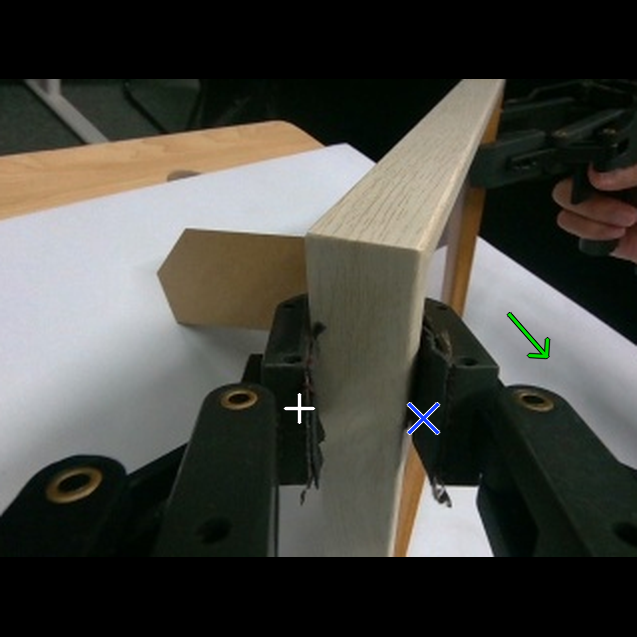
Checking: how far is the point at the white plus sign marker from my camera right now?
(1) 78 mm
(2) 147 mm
1
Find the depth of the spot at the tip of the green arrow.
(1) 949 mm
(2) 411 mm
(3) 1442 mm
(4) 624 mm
2
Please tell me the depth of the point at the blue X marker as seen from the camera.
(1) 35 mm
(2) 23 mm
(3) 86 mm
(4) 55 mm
3
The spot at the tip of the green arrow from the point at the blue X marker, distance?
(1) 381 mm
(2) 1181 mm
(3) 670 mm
1
